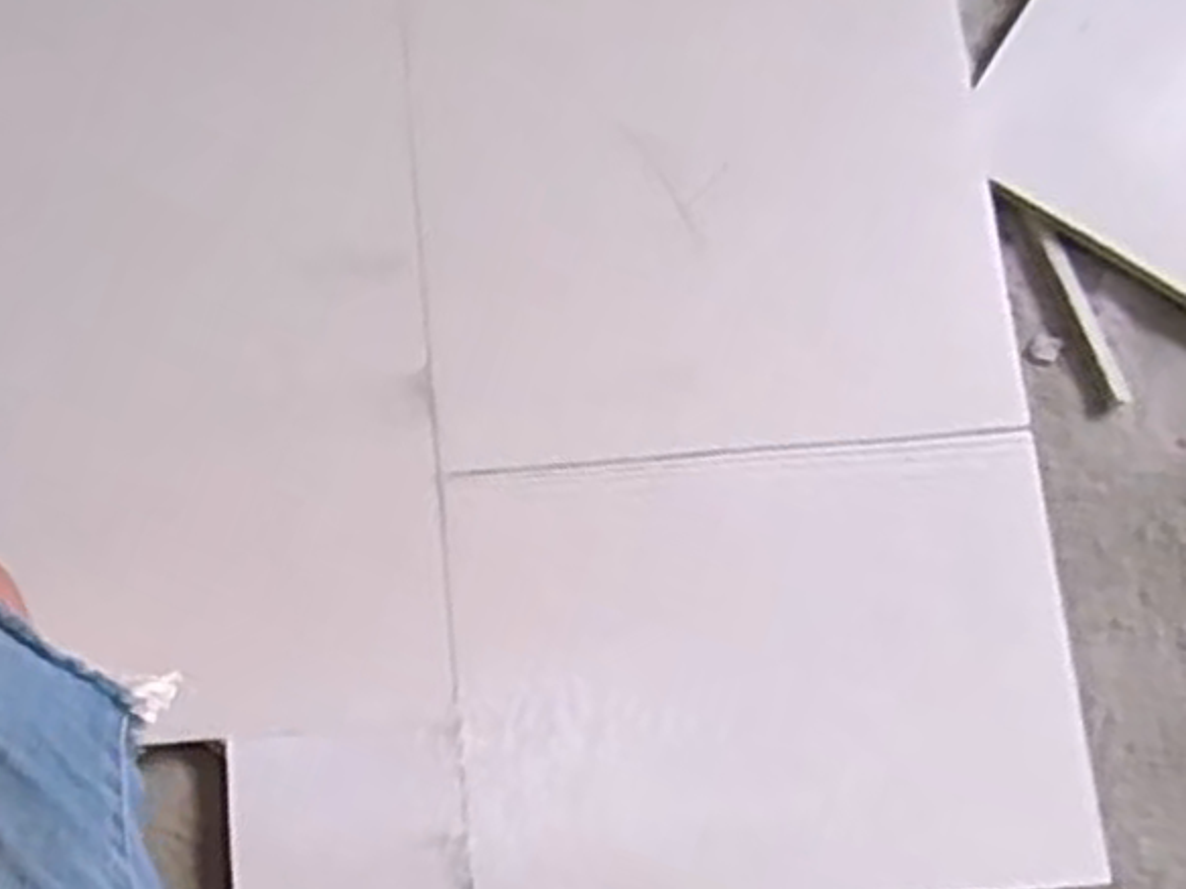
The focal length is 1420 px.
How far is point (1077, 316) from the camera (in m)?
0.718
